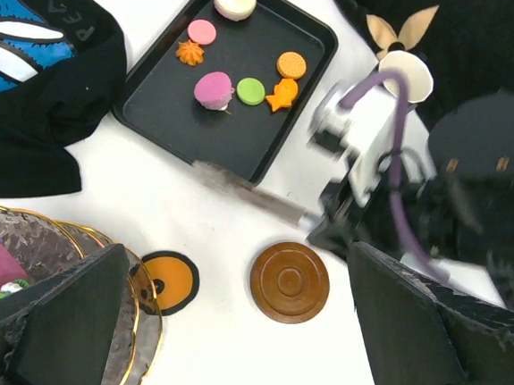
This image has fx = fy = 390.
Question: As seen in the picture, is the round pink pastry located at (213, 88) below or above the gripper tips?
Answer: above

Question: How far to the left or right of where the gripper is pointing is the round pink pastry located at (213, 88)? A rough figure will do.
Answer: 0.04 m left

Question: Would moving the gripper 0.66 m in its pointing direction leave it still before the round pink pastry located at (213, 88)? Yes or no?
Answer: no

